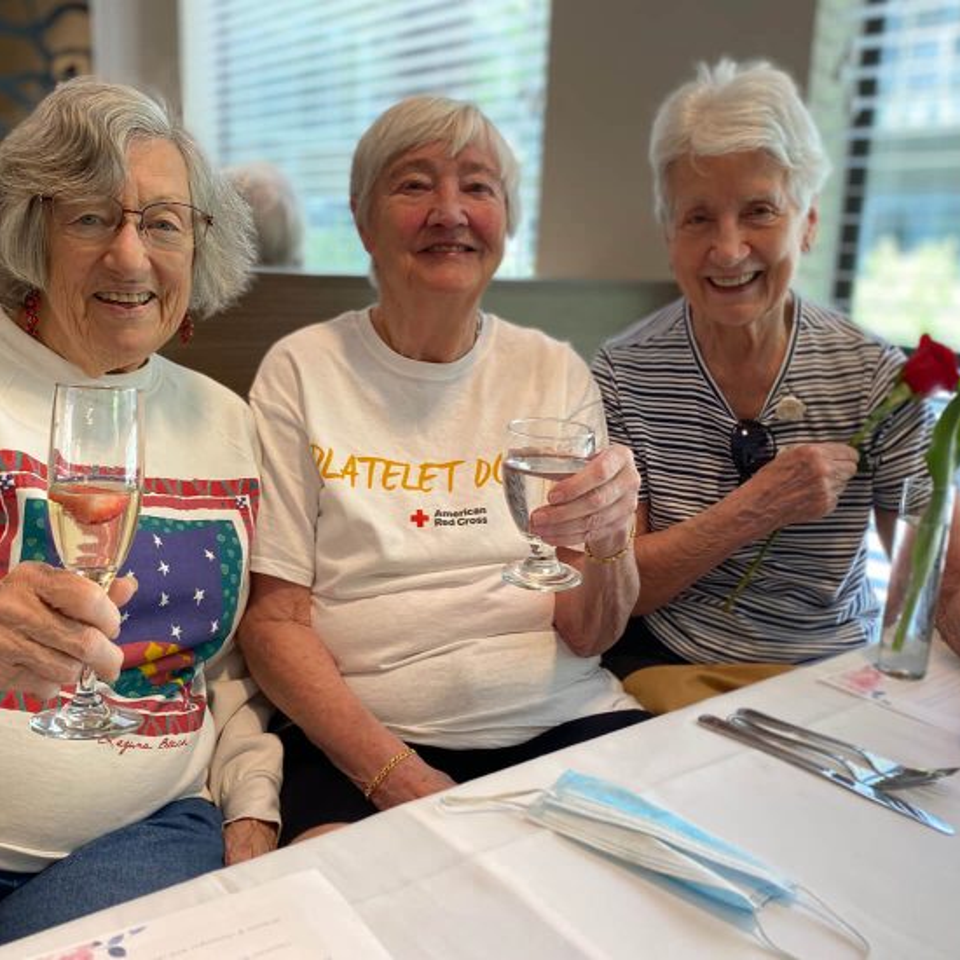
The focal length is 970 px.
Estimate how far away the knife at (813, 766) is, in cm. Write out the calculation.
Edge pixels: (701, 715), (952, 829)
Actual span across the view: about 28.4 cm
Span in pixels = sqrt((952 - 701)^2 + (829 - 715)^2) = 276 px
Distance = focal length * actual span / span in pixels = 970 * 28.4 / 276 = 99.8 cm
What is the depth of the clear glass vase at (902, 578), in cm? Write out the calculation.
Edge pixels: (929, 477), (898, 679)
Actual span across the view: about 27.3 cm
Span in pixels = sqrt((929 - 898)^2 + (679 - 477)^2) = 204 px
Distance = focal length * actual span / span in pixels = 970 * 27.3 / 204 = 129.8 cm
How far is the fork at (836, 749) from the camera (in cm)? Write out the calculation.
Edge pixels: (732, 714), (952, 775)
Actual span across the view: about 24.4 cm
Span in pixels = sqrt((952 - 732)^2 + (775 - 714)^2) = 228 px
Distance = focal length * actual span / span in pixels = 970 * 24.4 / 228 = 103.8 cm
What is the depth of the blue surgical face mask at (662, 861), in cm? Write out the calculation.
Edge pixels: (505, 791), (870, 956)
Actual span across the view: about 34.1 cm
Span in pixels = sqrt((870 - 505)^2 + (956 - 791)^2) = 401 px
Distance = focal length * actual span / span in pixels = 970 * 34.1 / 401 = 82.5 cm
